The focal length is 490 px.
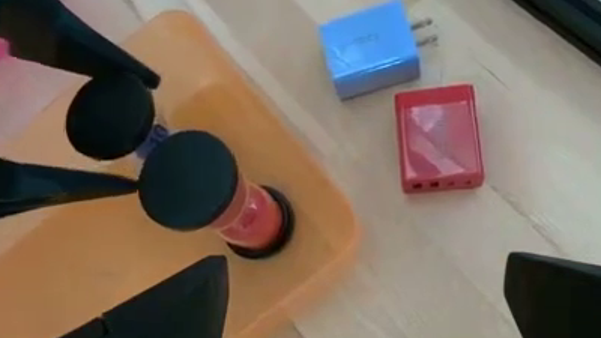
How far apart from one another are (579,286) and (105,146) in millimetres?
213

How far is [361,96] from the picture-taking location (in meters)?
0.323

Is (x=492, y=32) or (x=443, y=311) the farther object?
(x=492, y=32)

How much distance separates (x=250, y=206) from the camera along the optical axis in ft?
0.798

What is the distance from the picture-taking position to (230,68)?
14.08 inches

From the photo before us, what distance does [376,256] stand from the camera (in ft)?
0.937

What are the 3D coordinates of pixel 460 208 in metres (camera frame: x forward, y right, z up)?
(0.282, 0.094, -0.023)

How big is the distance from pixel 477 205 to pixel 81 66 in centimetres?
22.7

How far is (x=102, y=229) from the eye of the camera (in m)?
0.341

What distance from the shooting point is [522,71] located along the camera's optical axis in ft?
0.980

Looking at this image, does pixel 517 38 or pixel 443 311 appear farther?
pixel 517 38

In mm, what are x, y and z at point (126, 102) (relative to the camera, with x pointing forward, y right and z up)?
(243, -84, 32)

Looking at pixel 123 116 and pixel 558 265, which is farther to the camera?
pixel 123 116

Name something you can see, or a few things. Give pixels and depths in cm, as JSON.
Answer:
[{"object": "blue plug-in charger block", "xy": [371, 47], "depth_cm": 30.2}, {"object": "red charger block", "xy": [436, 138], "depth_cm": 27.3}]

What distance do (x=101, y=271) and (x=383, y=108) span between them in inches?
8.50

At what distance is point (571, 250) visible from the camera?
0.258 metres

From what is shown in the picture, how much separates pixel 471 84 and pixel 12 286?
331 mm

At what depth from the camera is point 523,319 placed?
9.6 centimetres
